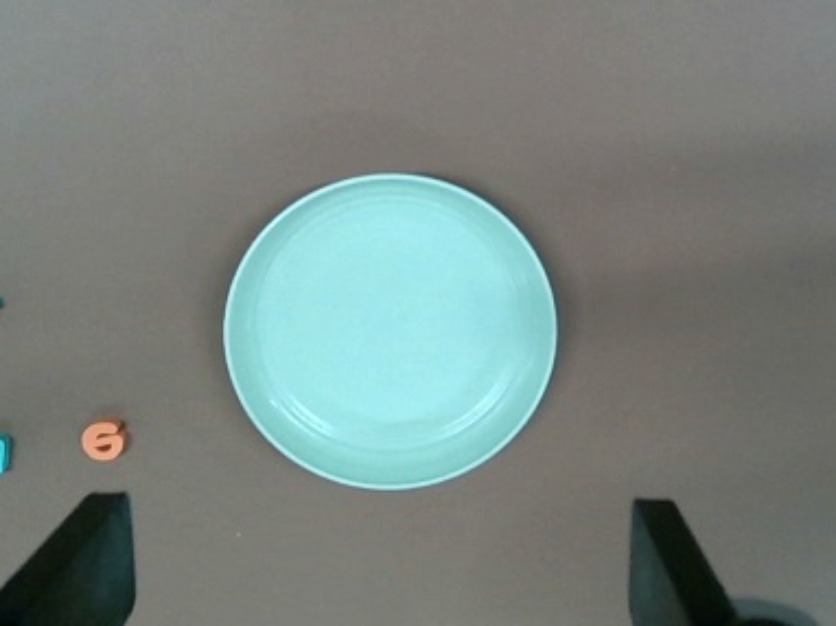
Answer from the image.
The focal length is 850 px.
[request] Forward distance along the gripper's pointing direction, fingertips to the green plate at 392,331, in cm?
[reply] 36.0 centimeters forward.
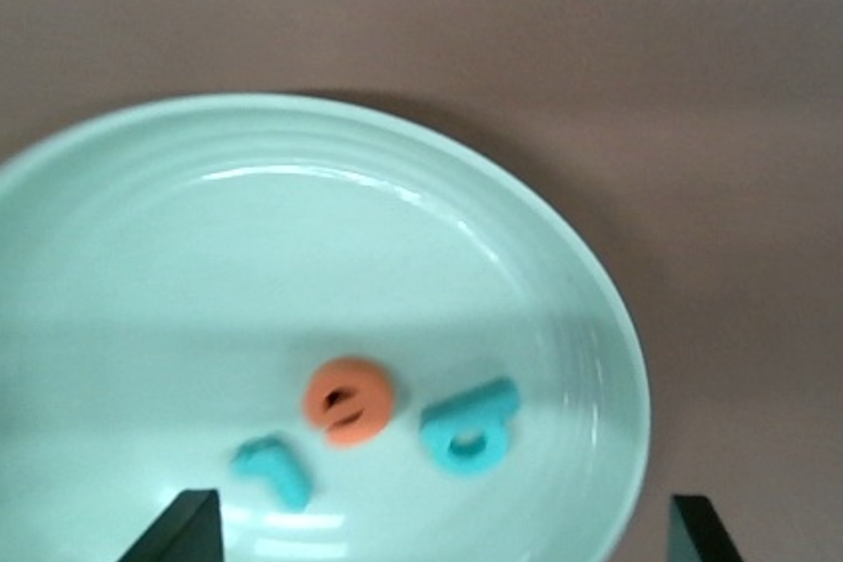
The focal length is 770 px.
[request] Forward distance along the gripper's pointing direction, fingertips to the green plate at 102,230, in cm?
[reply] 4.5 centimeters forward.
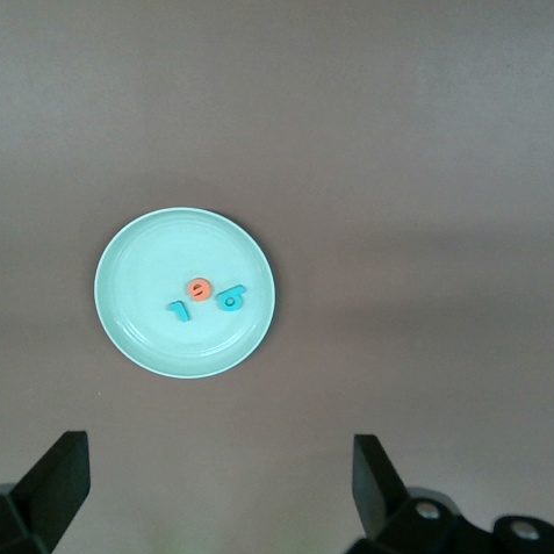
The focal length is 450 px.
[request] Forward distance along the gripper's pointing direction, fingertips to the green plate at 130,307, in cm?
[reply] 35.7 centimeters forward.
